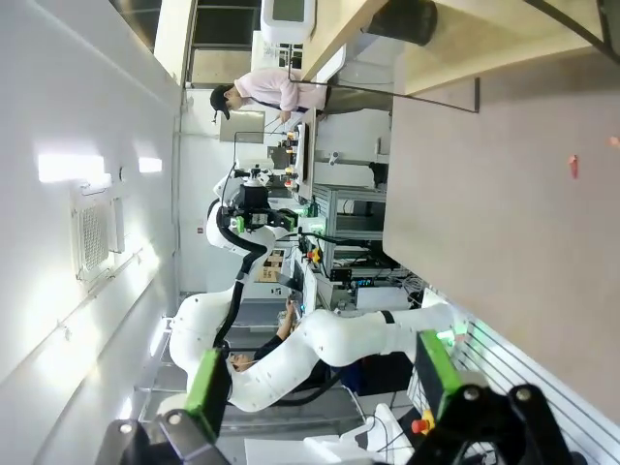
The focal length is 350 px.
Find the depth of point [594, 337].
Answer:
Around 33 centimetres
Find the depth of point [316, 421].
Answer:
Around 335 centimetres
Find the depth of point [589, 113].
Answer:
Around 33 centimetres
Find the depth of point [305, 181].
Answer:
Around 229 centimetres
